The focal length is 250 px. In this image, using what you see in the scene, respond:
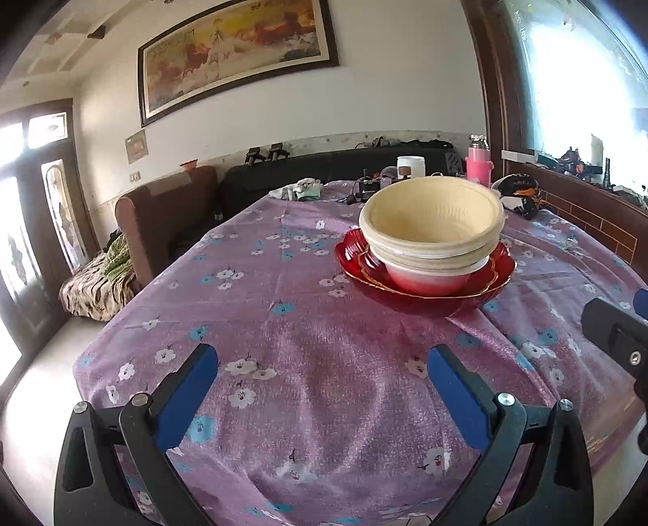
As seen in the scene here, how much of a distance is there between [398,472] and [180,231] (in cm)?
171.2

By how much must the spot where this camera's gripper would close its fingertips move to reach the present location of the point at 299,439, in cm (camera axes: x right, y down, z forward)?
(-1.5, 7.3, 0.3)

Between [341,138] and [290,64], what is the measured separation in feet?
2.51

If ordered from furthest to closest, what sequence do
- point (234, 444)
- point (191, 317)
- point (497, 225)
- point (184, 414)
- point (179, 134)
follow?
point (179, 134), point (191, 317), point (497, 225), point (234, 444), point (184, 414)

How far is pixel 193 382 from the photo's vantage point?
0.08 metres

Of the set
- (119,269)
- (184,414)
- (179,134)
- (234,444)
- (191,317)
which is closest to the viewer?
(184,414)

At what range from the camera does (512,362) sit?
5.78 inches

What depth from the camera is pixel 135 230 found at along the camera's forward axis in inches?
43.43

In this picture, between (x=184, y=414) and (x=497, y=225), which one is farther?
(x=497, y=225)

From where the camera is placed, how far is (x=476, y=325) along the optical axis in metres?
0.20

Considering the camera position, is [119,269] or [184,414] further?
[119,269]

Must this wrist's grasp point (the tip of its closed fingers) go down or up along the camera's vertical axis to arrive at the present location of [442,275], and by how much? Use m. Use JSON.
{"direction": "up", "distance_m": 0.032}

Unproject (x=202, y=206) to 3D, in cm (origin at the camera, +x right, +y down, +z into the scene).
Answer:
(-89.9, -49.1, 166.2)

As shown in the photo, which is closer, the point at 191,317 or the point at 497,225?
the point at 497,225

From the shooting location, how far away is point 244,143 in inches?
70.33

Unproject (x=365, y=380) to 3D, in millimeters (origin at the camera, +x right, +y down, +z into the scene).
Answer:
(32, 80, 170)

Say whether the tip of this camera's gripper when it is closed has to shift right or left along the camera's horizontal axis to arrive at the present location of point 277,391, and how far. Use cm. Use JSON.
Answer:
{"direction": "left", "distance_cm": 3.3}

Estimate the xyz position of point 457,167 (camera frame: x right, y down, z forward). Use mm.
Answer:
(451, -350, 689)

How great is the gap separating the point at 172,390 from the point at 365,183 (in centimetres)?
63.6

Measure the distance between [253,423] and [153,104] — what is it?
273.0cm

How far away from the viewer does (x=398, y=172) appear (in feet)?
1.99

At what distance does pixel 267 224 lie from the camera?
55.5cm

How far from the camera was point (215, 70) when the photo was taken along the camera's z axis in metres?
1.44

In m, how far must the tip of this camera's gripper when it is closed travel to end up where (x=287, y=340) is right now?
0.10

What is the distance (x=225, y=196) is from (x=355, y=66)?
1.46m

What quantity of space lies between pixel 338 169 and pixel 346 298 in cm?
157.1

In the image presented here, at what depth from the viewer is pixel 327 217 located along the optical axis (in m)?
0.51
